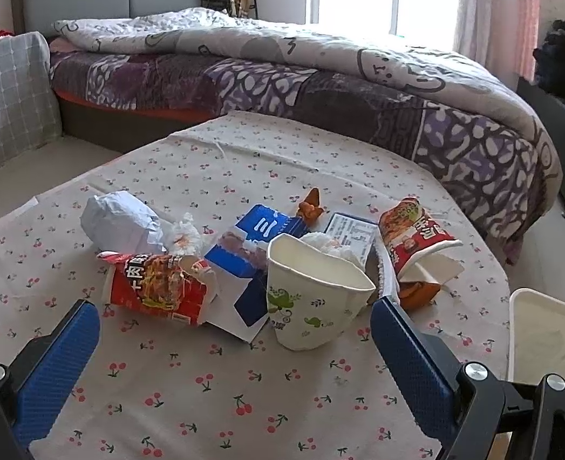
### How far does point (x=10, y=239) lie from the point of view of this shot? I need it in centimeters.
Point (x=10, y=239) sits about 32.5 centimeters away.

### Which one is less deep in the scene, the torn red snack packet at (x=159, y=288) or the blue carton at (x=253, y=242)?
That's the torn red snack packet.

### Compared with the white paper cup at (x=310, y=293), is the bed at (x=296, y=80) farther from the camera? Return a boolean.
True

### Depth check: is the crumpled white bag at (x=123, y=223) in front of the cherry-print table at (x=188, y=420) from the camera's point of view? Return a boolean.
False

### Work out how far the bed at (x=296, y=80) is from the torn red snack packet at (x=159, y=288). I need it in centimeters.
It's about 59.3 centimeters.

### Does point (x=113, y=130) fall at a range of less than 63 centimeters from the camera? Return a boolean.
False

